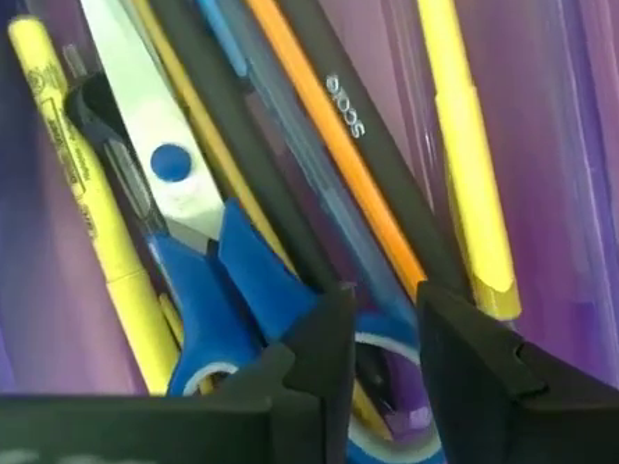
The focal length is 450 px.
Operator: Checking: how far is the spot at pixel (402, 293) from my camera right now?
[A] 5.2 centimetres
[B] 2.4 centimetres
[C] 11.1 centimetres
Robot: C
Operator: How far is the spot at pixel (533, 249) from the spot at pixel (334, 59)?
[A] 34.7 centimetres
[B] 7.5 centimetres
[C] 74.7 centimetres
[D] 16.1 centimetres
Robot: B
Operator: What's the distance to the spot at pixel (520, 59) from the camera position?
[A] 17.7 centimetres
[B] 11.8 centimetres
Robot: B
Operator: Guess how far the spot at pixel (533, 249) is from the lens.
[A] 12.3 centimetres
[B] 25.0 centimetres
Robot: A
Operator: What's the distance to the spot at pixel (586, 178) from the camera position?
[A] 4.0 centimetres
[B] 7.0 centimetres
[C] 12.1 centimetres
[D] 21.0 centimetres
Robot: C
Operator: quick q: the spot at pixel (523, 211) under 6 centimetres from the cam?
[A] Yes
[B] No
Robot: B
